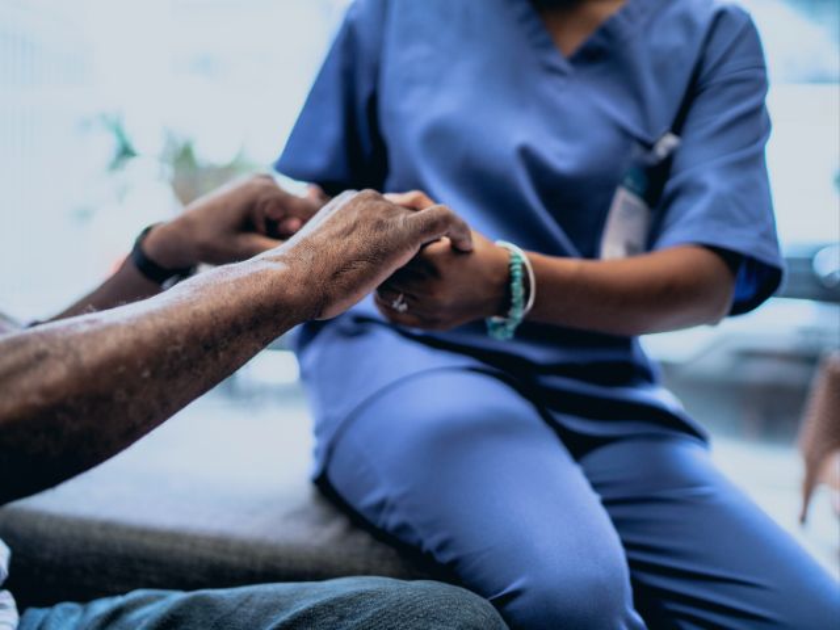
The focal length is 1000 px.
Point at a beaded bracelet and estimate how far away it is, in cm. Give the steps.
Pixel: (516, 294)
Edges: (505, 340), (523, 251)
Apparent size = √((523 - 505)² + (340 - 251)²) = 91 px
True size ≈ 7.3 cm
Distance = focal length · true size / apparent size = 1000 · 7.3 / 91 = 80.2 cm
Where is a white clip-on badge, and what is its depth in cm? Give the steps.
Pixel: (637, 201)
Edges: (612, 257), (668, 133)
Apparent size = √((668 - 612)² + (257 - 133)²) = 136 px
True size ≈ 12.4 cm
Distance = focal length · true size / apparent size = 1000 · 12.4 / 136 = 91.2 cm
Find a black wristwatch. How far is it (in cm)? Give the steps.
Pixel: (154, 267)
Edges: (134, 244), (179, 281)
Apparent size = √((179 - 134)² + (281 - 244)²) = 58 px
True size ≈ 4.9 cm
Distance = focal length · true size / apparent size = 1000 · 4.9 / 58 = 84.5 cm
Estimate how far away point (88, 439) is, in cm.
53.9
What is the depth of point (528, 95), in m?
0.89
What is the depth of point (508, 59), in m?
0.89
